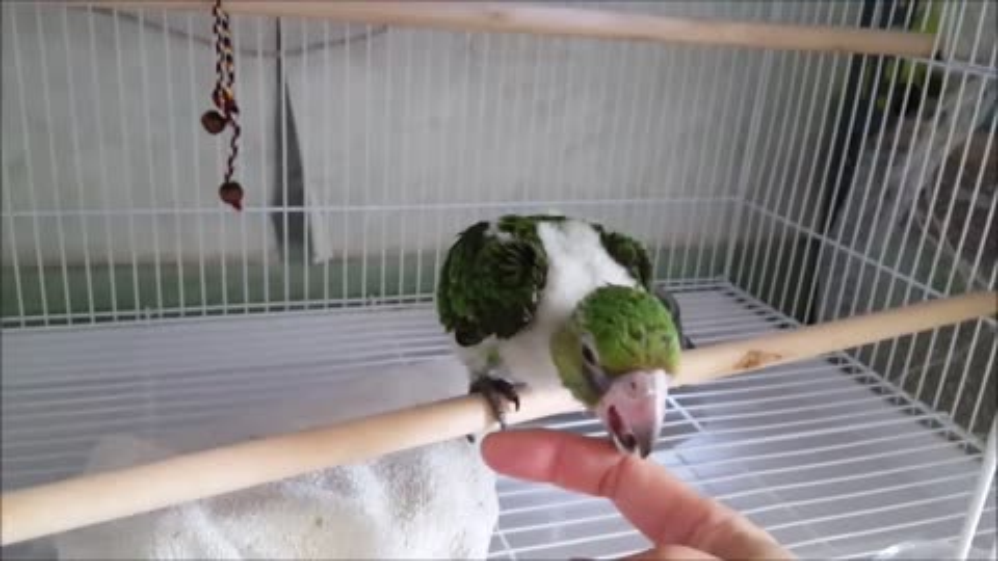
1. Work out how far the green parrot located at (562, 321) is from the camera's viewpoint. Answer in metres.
0.451
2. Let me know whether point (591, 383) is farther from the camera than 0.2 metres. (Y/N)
Y
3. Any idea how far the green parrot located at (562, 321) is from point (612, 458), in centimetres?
5.8
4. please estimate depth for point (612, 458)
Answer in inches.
16.2
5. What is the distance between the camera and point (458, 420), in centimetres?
42.3
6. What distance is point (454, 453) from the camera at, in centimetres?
54.4
